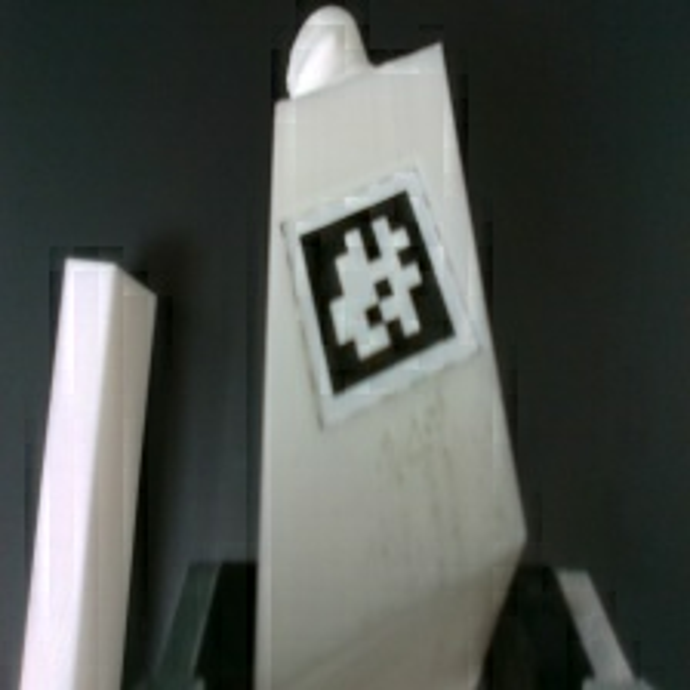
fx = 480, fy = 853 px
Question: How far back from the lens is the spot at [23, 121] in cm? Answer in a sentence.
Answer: The image puts the spot at [23, 121] at a depth of 23.1 cm.

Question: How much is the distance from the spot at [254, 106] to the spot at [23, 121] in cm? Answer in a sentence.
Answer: As the crow flies, the spot at [254, 106] to the spot at [23, 121] is 11.4 cm.

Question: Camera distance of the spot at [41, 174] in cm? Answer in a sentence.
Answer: The spot at [41, 174] sits 22.6 cm from the camera.

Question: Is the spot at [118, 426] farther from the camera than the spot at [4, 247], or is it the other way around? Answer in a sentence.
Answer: Of the spot at [118, 426] and the spot at [4, 247], the camera is farther from the spot at [4, 247].

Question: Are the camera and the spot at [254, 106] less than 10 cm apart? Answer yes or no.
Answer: No.

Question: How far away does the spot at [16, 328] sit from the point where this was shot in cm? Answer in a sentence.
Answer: Along the camera's viewing axis, the spot at [16, 328] is 22.0 cm out.

